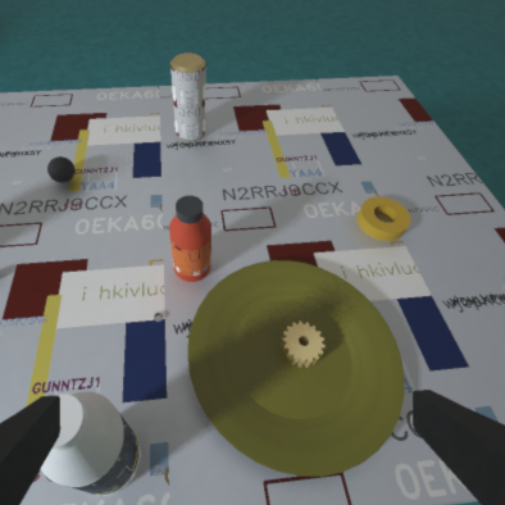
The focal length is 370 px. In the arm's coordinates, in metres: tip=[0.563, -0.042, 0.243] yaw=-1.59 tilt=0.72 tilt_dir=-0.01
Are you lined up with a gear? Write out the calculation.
Gear: pixel (305, 339)
Where the gripper would land if lowered straight down: (214, 493)
Error right in the picture ≈ 0.103 m
Error up in the picture ≈ 0.135 m
Picture right, in the arm's axes = (cos(yaw), sin(yaw)) = (cos(-1.59), sin(-1.59)) = (-0.019, -1.000)
Picture up, in the arm's axes = (-sin(yaw), cos(yaw)) = (1.000, -0.019)
Move = error right × picture right + error up × picture up = 0.103 × (-0.019, -1.000) + 0.135 × (1.000, -0.019) = (0.133, -0.106) m
Target = tip + move = (0.563, -0.042) + (0.133, -0.106) = (0.696, -0.148) m
Length of the move = √(0.133² + (-0.106)²) = 0.170 m
Lined up (within 0.02 m)? 0.170 ≥ 0.02, so no
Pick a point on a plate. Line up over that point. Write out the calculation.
Plate: pixel (285, 396)
Where the gripper would land if lowered straight down: (214, 493)
Error right in the picture ≈ 0.075 m
Error up in the picture ≈ 0.079 m
Picture right, in the arm's axes = (cos(yaw), sin(yaw)) = (cos(-1.59), sin(-1.59)) = (-0.019, -1.000)
Picture up, in the arm's axes = (-sin(yaw), cos(yaw)) = (1.000, -0.019)
Move = error right × picture right + error up × picture up = 0.075 × (-0.019, -1.000) + 0.079 × (1.000, -0.019) = (0.078, -0.077) m
Target = tip + move = (0.563, -0.042) + (0.078, -0.077) = (0.641, -0.119) m
Length of the move = √(0.078² + (-0.077)²) = 0.110 m
Lined up before moving (within 0.02 m)? 0.110 ≥ 0.02, so no
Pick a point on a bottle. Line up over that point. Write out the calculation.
Bottle: pixel (92, 446)
Where the gripper would land if lowered straight down: (214, 493)
Error right in the picture ≈ -0.082 m
Error up in the picture ≈ 0.018 m
Picture right, in the arm's axes = (cos(yaw), sin(yaw)) = (cos(-1.59), sin(-1.59)) = (-0.019, -1.000)
Picture up, in the arm's axes = (-sin(yaw), cos(yaw)) = (1.000, -0.019)
Move = error right × picture right + error up × picture up = -0.082 × (-0.019, -1.000) + 0.018 × (1.000, -0.019) = (0.020, 0.082) m
Target = tip + move = (0.563, -0.042) + (0.020, 0.082) = (0.583, 0.040) m
Length of the move = √(0.020² + 0.082²) = 0.084 m
Lined up before moving (within 0.02 m)? 0.084 ≥ 0.02, so no
